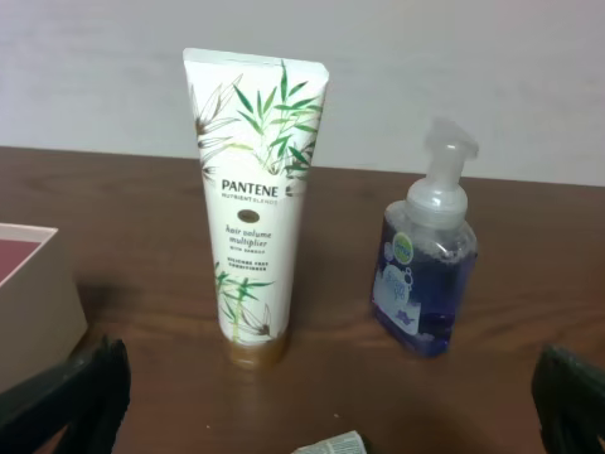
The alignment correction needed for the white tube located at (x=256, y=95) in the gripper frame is 4 centimeters to the left and 4 centimeters up.
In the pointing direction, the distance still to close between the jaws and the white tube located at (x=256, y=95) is 15 centimeters.
